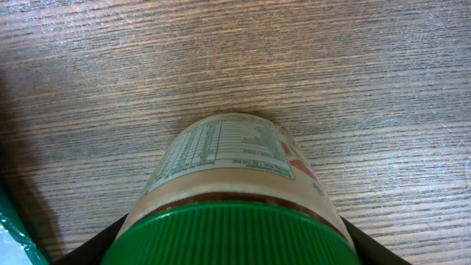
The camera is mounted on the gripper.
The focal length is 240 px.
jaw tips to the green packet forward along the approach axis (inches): 0.6
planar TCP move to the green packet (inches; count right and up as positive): [-4.4, -1.5]
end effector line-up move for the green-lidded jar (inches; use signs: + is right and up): [+0.0, +1.4]
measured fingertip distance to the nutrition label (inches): 1.4
